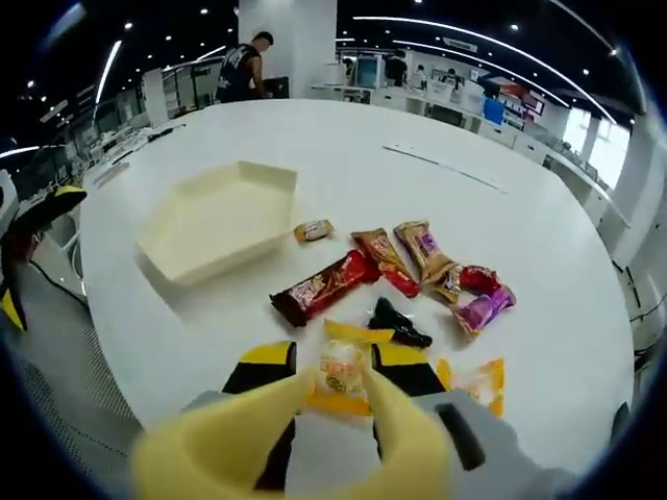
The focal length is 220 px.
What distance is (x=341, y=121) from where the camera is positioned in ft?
1.932

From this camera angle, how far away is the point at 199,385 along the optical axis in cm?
12.2

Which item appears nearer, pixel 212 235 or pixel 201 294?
pixel 201 294

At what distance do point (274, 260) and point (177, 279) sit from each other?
0.306 feet

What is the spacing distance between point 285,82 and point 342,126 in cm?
236.7

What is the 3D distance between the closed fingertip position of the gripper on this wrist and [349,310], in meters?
0.045

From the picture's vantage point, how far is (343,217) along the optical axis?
0.831 ft

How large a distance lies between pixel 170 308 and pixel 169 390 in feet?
0.258

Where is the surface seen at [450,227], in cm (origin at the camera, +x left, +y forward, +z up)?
(-15.2, 24.7, 3.1)

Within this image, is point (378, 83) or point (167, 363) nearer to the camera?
point (167, 363)

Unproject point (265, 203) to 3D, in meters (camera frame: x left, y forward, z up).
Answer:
(0.079, 0.258, 0.060)

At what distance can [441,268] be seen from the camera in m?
0.181

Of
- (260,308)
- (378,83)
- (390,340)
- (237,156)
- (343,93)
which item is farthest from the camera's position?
(343,93)

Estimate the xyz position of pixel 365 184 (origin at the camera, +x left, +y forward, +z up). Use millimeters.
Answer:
(-52, 307, 98)

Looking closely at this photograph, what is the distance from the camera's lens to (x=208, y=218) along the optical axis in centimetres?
24.2

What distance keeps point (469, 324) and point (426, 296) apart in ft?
0.156

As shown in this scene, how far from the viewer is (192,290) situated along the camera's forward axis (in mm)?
180

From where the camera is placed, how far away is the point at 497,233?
9.57 inches

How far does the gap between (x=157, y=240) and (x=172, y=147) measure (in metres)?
0.549

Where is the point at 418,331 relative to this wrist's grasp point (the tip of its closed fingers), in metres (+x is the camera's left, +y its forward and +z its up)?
(-0.055, 0.019, -0.004)

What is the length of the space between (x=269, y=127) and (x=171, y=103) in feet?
20.000

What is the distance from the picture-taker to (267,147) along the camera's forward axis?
0.423 meters

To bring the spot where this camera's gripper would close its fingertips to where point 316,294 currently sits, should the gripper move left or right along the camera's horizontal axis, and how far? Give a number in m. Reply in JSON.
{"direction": "left", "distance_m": 0.021}

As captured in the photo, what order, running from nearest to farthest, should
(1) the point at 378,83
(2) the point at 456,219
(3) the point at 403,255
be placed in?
(3) the point at 403,255
(2) the point at 456,219
(1) the point at 378,83

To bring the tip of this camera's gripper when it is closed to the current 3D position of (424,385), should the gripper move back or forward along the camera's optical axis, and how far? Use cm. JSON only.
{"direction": "back", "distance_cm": 6.3}

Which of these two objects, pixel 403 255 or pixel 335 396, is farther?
pixel 403 255

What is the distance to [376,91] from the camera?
5.827 feet
